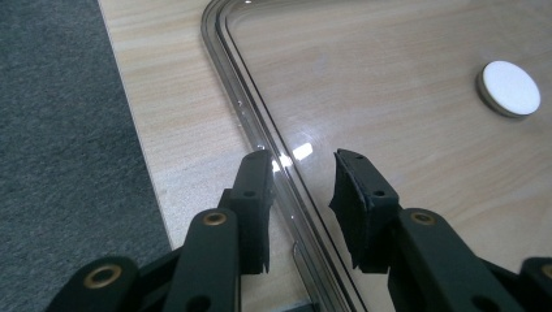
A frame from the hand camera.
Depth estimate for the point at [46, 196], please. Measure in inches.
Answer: 26.5in
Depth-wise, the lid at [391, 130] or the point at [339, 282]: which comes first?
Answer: the point at [339, 282]
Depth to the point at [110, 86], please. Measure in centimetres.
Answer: 80.9cm
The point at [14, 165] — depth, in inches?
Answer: 27.0in
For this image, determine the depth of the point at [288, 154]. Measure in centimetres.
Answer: 11.9cm
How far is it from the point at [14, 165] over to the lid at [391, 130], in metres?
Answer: 0.887m
